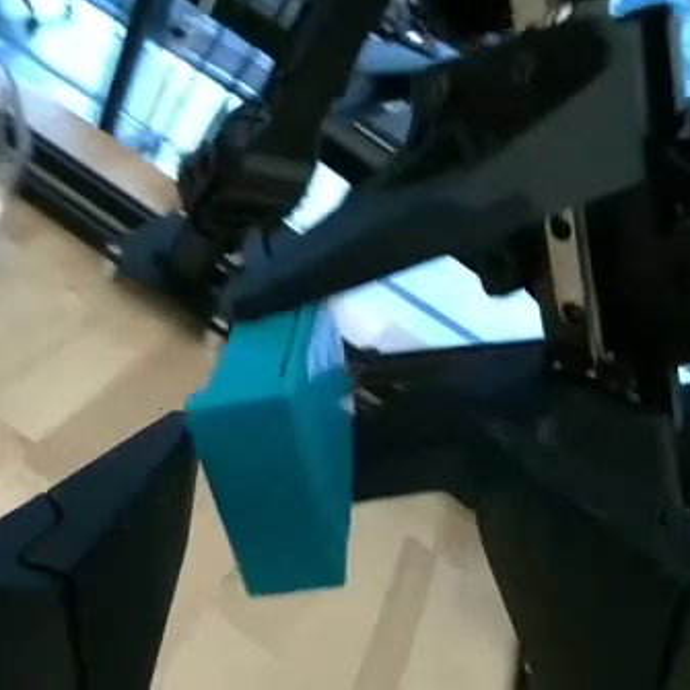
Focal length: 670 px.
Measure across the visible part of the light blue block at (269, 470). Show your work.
True size ~ 4.5 cm
Opposite edges: (269, 318), (269, 594)
Size in the image = 594 - 318 = 276 px
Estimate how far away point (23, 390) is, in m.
0.434
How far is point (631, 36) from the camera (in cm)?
11.4
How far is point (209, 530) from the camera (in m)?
0.413
